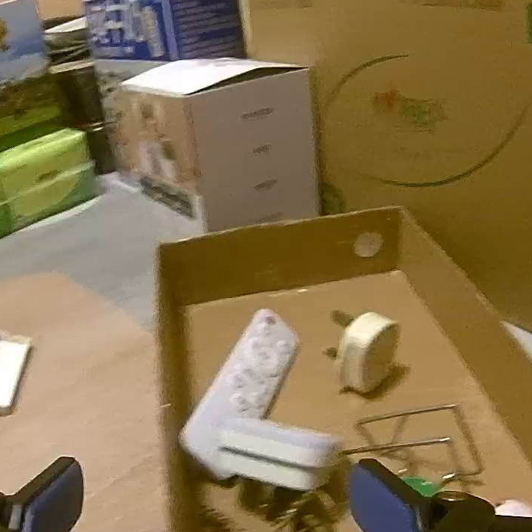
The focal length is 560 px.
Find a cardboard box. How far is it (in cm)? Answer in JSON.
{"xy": [220, 135], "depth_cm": 43.9}
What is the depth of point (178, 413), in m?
0.341
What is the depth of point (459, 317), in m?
0.378
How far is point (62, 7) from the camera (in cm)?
165.1
